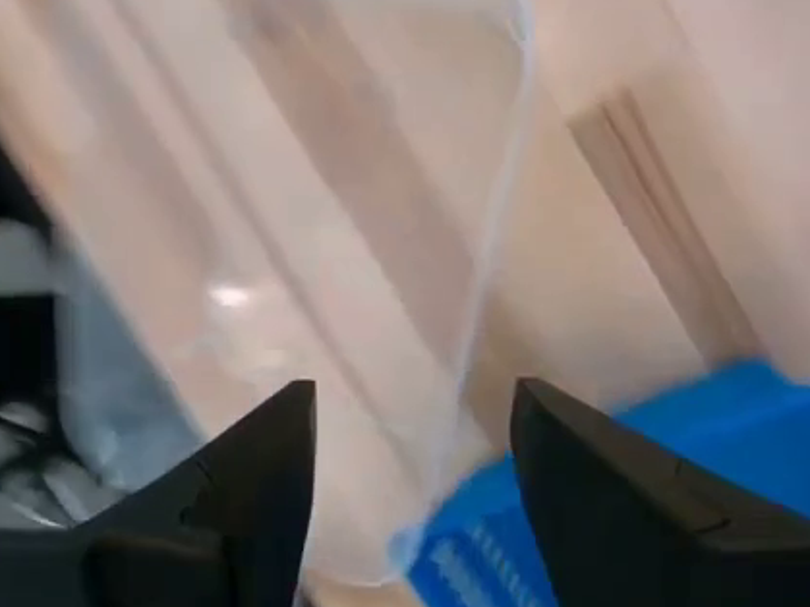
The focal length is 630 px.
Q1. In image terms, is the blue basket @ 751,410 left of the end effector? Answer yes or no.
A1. no

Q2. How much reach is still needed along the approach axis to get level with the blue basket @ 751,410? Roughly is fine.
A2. 3 in

